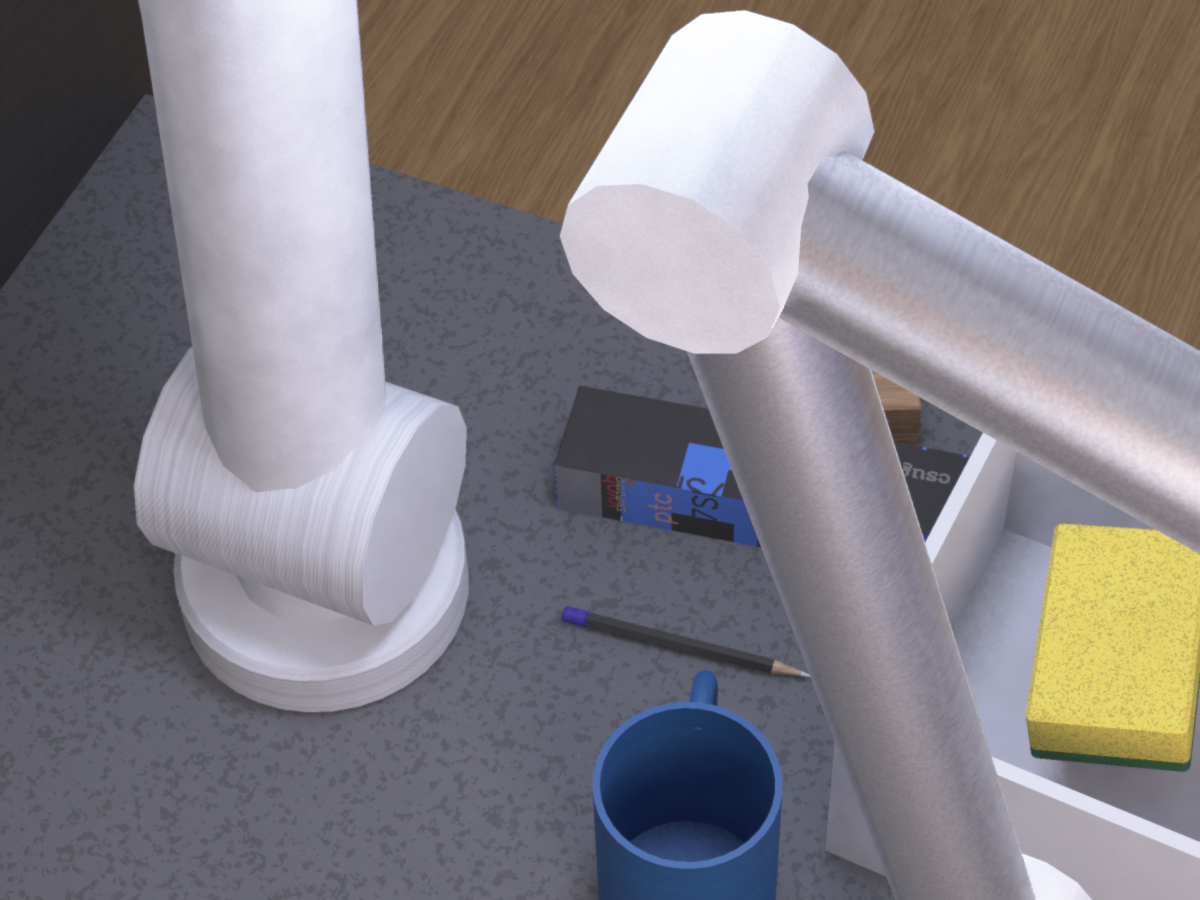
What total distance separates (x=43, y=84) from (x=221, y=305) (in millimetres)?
352

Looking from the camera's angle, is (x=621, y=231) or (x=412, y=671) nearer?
(x=621, y=231)

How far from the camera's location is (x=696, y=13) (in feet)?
8.374

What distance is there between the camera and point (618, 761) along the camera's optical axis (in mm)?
1095

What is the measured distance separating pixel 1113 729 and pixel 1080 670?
3.0 centimetres

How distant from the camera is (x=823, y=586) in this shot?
730 millimetres

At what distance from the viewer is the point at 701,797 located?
3.761 ft

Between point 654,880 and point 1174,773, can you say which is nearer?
point 654,880

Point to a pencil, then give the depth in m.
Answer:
[677,642], 1.217 m

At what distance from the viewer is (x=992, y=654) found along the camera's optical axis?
1214 millimetres

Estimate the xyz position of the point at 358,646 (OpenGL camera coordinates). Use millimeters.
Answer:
(-109, -89, -1187)

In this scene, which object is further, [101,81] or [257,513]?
[101,81]

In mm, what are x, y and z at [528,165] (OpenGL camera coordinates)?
(-66, 264, -2438)

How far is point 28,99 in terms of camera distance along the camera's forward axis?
1.332m

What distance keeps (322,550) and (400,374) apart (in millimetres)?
223

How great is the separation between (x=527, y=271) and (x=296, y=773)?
0.313m

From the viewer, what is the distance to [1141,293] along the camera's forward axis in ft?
7.636

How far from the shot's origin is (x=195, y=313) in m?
1.064
